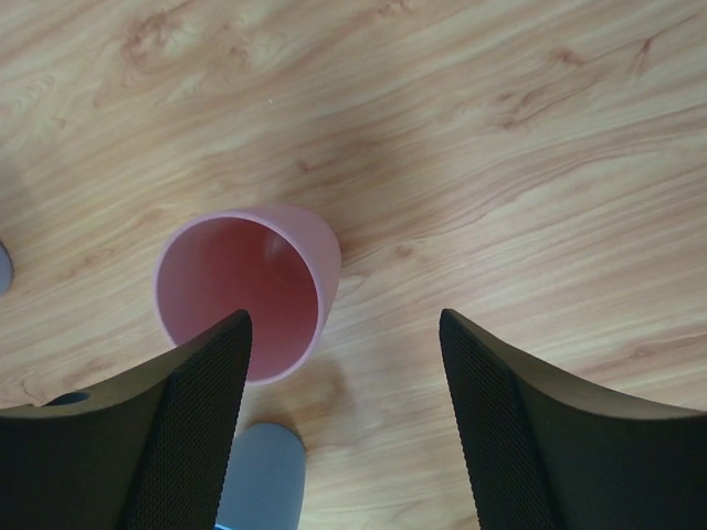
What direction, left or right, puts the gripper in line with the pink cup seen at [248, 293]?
Left.
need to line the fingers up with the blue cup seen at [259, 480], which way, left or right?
Left.
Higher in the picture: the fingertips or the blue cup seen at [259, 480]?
The fingertips.
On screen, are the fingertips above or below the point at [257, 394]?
Above.
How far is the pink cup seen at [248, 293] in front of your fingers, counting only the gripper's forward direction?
2.7 inches.
